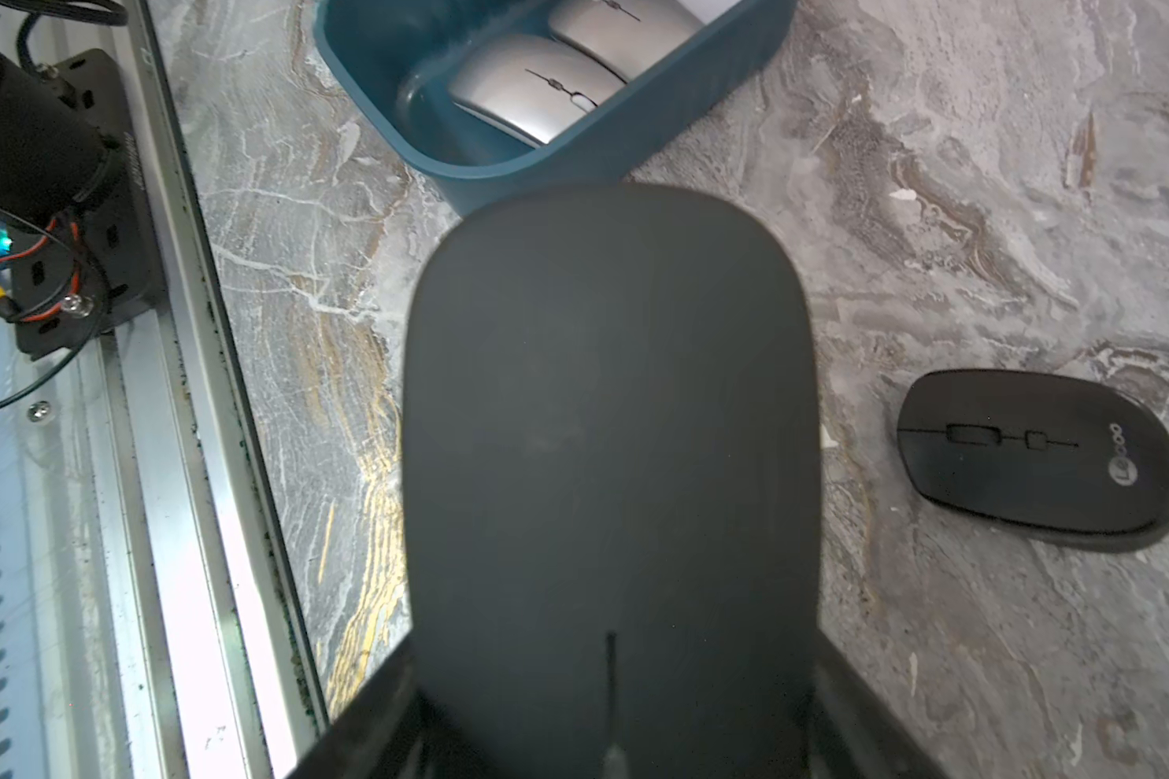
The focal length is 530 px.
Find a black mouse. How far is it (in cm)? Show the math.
Pixel: (1039, 452)
Endpoints: (1028, 534), (1054, 375)
Size in pixels = sqrt((1054 - 1028)^2 + (534 - 375)^2) = 161 px
True size ≈ 5.7 cm
Distance = focal length * true size / size in pixels = 530 * 5.7 / 161 = 18.8 cm
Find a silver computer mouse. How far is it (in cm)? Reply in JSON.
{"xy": [619, 19], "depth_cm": 29.2}
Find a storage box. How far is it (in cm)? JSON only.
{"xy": [399, 25], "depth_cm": 29.5}
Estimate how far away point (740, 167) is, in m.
0.283
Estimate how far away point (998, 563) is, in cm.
20.4
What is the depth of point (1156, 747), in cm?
18.1
